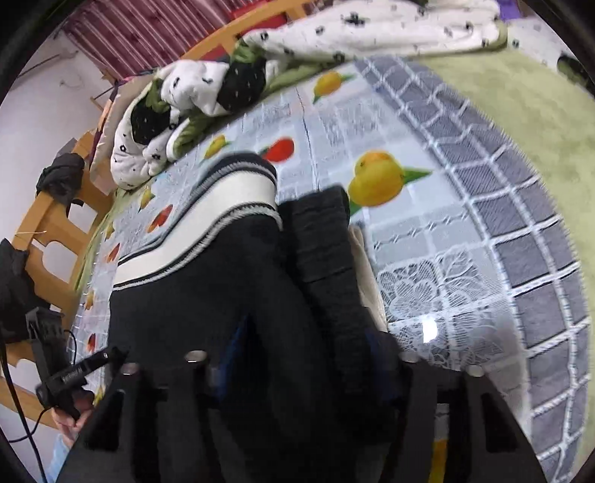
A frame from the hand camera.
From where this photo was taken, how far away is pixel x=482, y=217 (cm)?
The depth is 12 centimetres.

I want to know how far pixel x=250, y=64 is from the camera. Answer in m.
0.40 metres from the camera.

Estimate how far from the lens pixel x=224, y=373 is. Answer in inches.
Roughly 3 inches.

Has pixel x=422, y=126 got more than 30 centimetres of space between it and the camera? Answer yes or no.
No.

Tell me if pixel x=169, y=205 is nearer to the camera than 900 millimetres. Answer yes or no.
Yes.

